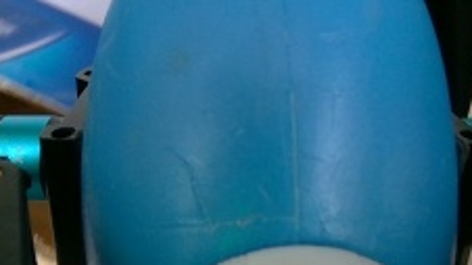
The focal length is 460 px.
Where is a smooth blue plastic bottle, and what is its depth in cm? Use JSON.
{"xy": [266, 92], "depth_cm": 6.7}
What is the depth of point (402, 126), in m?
0.068
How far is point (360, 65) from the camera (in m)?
0.069
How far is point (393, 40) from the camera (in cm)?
7.3
